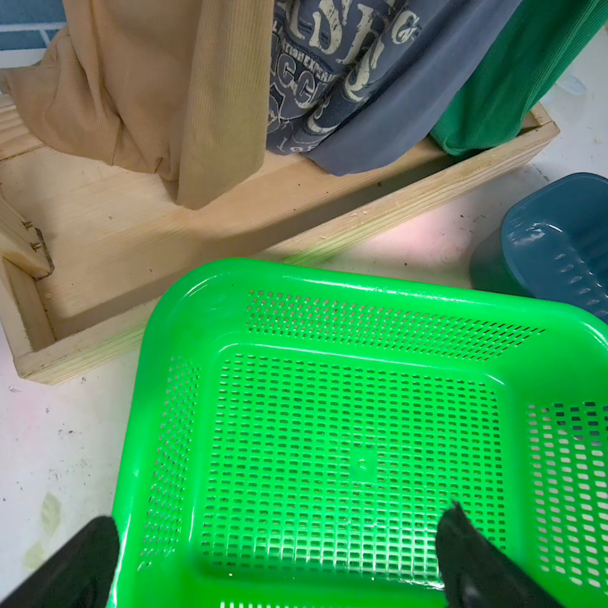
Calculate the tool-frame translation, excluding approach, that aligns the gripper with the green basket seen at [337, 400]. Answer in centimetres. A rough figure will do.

right by 6, then down by 11

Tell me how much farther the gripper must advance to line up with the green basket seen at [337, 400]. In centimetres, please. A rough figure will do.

19

